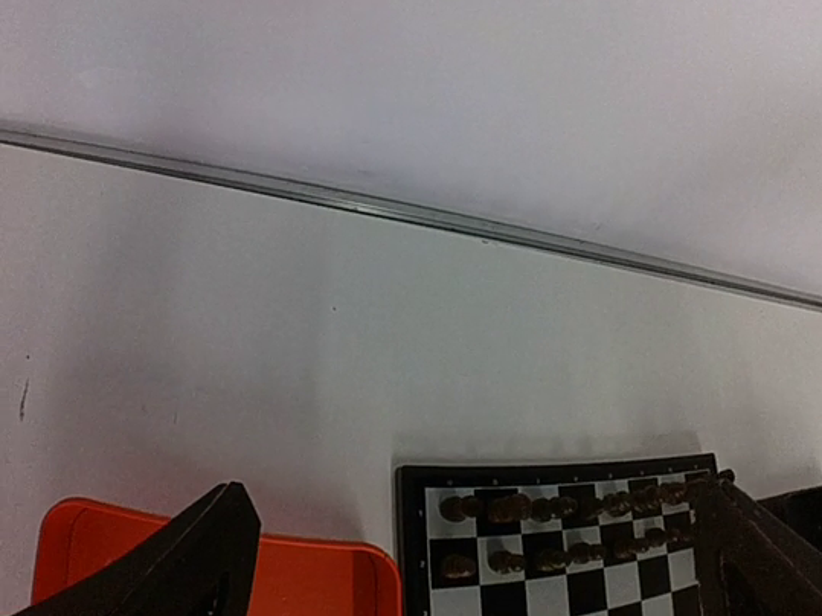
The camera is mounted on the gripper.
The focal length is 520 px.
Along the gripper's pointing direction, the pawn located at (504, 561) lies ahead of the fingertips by 11 centimetres.
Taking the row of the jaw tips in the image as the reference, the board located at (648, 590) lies below it.
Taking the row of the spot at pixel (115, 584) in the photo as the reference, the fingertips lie above it.
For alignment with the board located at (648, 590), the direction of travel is right.
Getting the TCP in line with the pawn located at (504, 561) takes 2 centimetres to the right and 20 centimetres down.
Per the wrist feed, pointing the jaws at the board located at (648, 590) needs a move down.
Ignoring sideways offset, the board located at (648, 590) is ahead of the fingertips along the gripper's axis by 12 centimetres.
